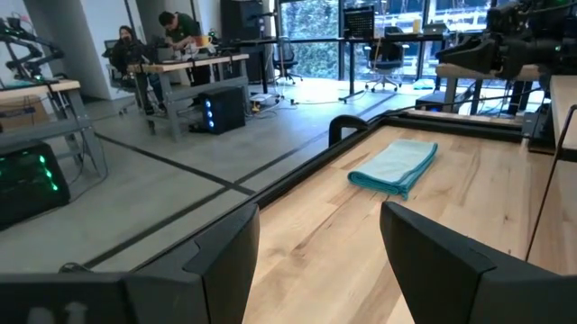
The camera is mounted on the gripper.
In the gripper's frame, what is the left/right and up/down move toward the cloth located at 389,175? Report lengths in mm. right: 154 millimeters; down: 128 millimeters
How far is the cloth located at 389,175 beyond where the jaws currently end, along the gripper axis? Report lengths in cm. 36.0 centimeters
